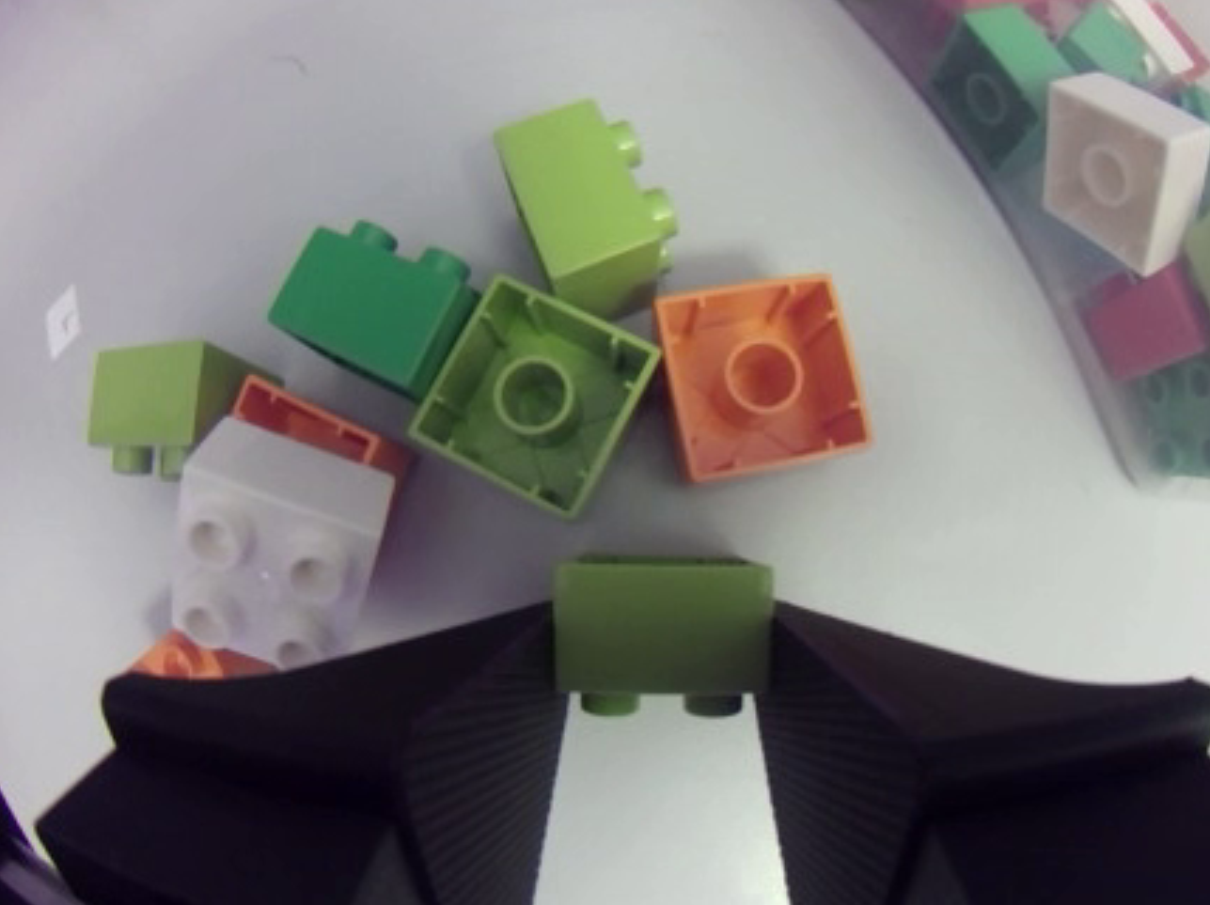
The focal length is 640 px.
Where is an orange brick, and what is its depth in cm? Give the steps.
Location: (768, 410)
Opposite edges: (745, 286), (779, 467)
Size in the image = √((779 − 745)² + (467 − 286)²) = 184 px
Actual size ≈ 3.1 cm
Distance = focal length × actual size ÷ size in the image = 640 × 3.1 ÷ 184 = 10.8 cm
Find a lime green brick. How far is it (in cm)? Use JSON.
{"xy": [661, 618], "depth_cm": 8.9}
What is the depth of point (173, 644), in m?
0.094
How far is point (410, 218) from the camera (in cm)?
12.8
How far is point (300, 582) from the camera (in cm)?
7.8
